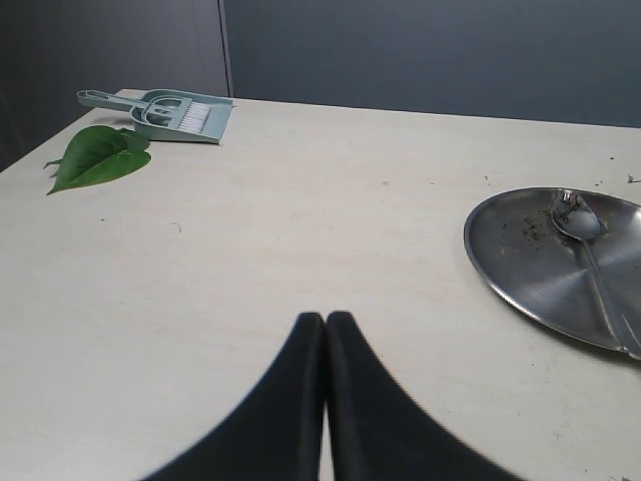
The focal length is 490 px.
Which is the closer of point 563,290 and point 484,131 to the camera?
point 563,290

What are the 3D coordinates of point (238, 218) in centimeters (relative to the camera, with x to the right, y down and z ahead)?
(-7.5, 0.1, 46.3)

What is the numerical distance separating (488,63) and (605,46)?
7.05 inches

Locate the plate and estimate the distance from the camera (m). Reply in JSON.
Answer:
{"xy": [531, 262], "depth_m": 0.407}

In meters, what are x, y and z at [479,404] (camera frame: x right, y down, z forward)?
(0.098, 0.113, 0.302)

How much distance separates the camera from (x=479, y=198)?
1.632 ft

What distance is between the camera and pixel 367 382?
3.30 inches

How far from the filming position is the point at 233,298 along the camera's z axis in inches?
14.77

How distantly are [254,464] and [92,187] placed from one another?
1.651ft

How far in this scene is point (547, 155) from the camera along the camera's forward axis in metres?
0.576

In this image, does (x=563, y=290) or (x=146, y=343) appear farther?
(x=563, y=290)

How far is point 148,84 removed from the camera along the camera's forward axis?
111.8 cm

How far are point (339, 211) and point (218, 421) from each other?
0.236 m

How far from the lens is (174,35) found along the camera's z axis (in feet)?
3.409

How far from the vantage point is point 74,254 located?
41.7cm

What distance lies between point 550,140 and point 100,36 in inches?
37.07

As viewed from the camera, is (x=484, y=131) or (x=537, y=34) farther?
(x=537, y=34)

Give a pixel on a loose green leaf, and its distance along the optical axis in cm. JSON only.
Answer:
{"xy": [94, 154], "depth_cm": 54.4}

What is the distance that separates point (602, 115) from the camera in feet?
2.834
